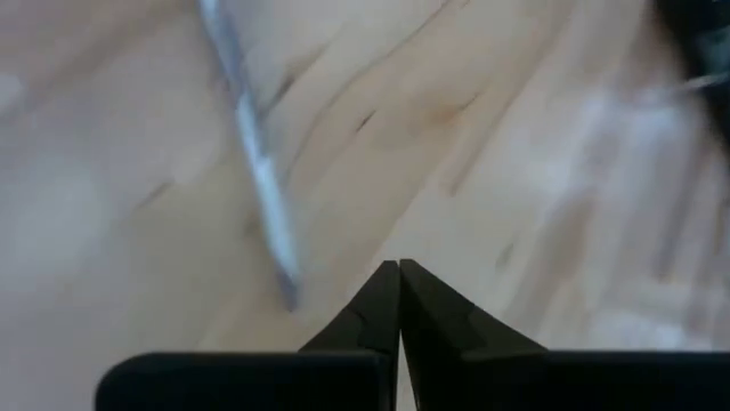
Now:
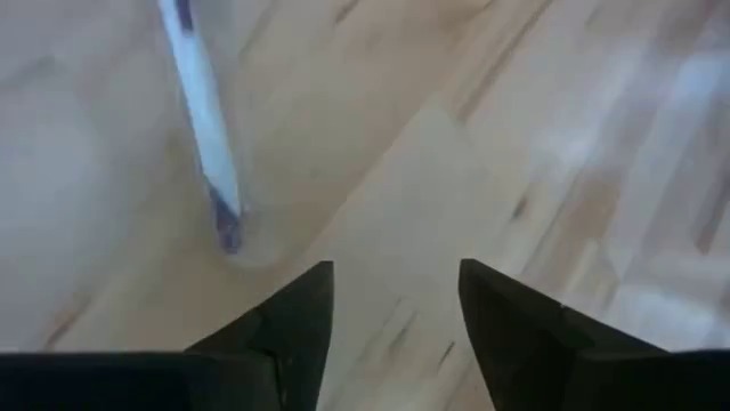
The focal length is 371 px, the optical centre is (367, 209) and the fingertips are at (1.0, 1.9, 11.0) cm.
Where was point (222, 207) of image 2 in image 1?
[283, 276]
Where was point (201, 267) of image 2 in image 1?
[268, 325]
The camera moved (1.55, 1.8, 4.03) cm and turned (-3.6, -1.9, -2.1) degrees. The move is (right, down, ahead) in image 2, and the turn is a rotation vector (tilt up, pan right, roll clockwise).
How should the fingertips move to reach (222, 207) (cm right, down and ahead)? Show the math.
Match in image 1: (283, 276)
Lens distortion: small
Without the rotation = (283, 276) rotated by (3.6, 1.9, 2.1) degrees = (295, 249)
Disparity in x = 295 - 222 = 73 px
Pixels from centre = 295 - 367 = -72 px
Depth = (focal length * move right - pixels from centre * move ahead) / disparity = (371 * 1.55 - (-72) * 4.03) / 73 = (575.05 - (-290.16)) / 73 = 865.21 / 73 = 11.9 cm
Right of the camera = (x - centre x) * depth / focal length = (222 - 367) * 11.9 / 371 = -4.7 cm
Down from the camera = (y - centre y) * depth / focal length = (207 - 209) * 11.9 / 371 = -0.1 cm
Offset = (right, down, depth) - fingertips = (-4.7, -0.1, 11.9) - (1.0, 1.9, 11.0) = (-5.7, -2.0, 0.9) cm
Between the fingers? no
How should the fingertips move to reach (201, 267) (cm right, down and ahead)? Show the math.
Match in image 1: (268, 325)
Lens distortion: small
Without the rotation = (268, 325) rotated by (3.6, 1.9, 2.1) degrees = (279, 296)
Disparity in x = 279 - 201 = 78 px
Pixels from centre = 279 - 367 = -88 px
Depth = (focal length * move right - pixels from centre * move ahead) / disparity = (371 * 1.55 - (-88) * 4.03) / 78 = (575.05 - (-354.64)) / 78 = 929.69 / 78 = 11.9 cm
Right of the camera = (x - centre x) * depth / focal length = (201 - 367) * 11.9 / 371 = -5.3 cm
Down from the camera = (y - centre y) * depth / focal length = (267 - 209) * 11.9 / 371 = 1.9 cm
Offset = (right, down, depth) - fingertips = (-5.3, 1.9, 11.9) - (1.0, 1.9, 11.0) = (-6.3, 0.0, 0.9) cm
Between the fingers? no
